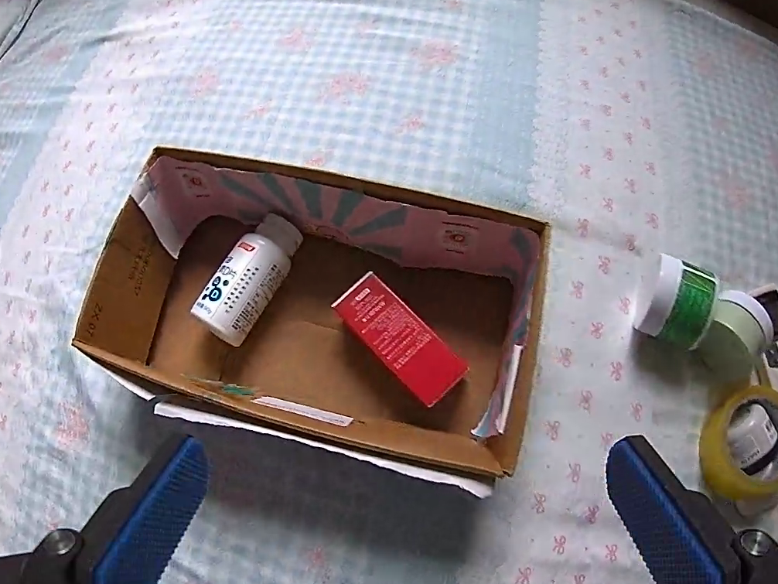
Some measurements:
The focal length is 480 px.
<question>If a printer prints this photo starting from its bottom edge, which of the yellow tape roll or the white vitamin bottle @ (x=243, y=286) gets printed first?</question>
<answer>the yellow tape roll</answer>
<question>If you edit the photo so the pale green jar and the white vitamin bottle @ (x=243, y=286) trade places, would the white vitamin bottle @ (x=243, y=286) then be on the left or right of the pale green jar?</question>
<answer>right</answer>
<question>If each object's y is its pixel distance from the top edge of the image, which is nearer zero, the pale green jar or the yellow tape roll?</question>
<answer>the pale green jar</answer>
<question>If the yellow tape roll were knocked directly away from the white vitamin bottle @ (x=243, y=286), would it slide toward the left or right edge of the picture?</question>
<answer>right</answer>
